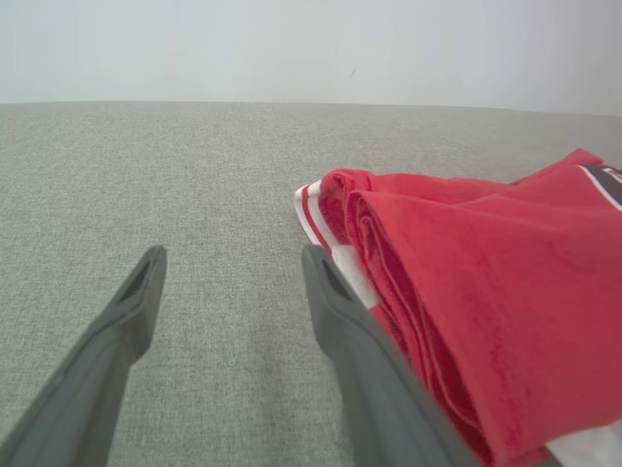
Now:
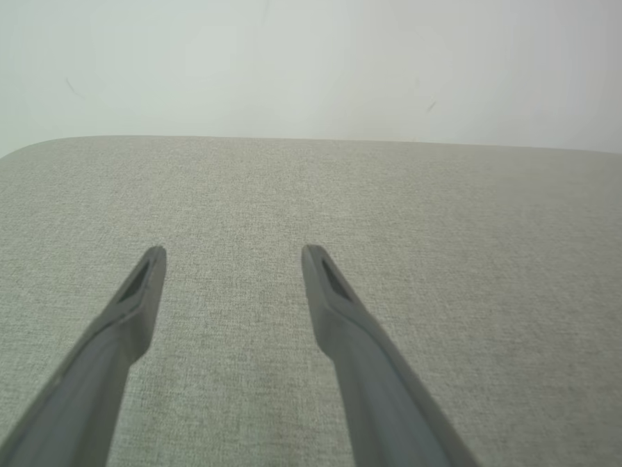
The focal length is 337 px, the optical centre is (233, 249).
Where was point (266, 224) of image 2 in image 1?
[174, 176]
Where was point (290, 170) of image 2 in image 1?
[206, 128]
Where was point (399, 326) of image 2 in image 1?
[289, 257]
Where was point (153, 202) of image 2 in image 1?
[60, 161]
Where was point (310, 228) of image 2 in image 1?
[216, 178]
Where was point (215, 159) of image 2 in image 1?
[131, 120]
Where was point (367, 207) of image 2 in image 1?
[274, 157]
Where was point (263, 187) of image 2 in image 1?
[175, 144]
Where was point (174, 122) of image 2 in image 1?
[99, 91]
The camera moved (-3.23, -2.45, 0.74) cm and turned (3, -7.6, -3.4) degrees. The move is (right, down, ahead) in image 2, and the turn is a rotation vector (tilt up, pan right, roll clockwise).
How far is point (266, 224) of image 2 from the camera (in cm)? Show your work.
Match in image 1: (174, 176)
Lens distortion: small
With the camera's turn undone = (174, 176) rotated by (-3, 7.6, 3.4) degrees = (223, 193)
Parallax in x = 223 - 266 = -43 px
Pixels from centre = 223 - 233 = -10 px
Depth = (focal length · move right - pixels from centre · move ahead) / parallax = (337 · (-3.23) - (-10) · 0.74) / (-43) = (-1088.51 - (-7.4)) / (-43) = -1081.11 / (-43) = 25.1 cm
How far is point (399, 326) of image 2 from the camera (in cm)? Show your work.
Match in image 1: (289, 257)
Lens distortion: small
With the camera's turn undone = (289, 257) rotated by (-3, 7.6, 3.4) degrees = (335, 280)
Parallax in x = 335 - 399 = -64 px
Pixels from centre = 335 - 233 = 102 px
Depth = (focal length · move right - pixels from centre · move ahead) / parallax = (337 · (-3.23) - 102 · 0.74) / (-64) = (-1088.51 - 75.48) / (-64) = -1163.99 / (-64) = 18.2 cm
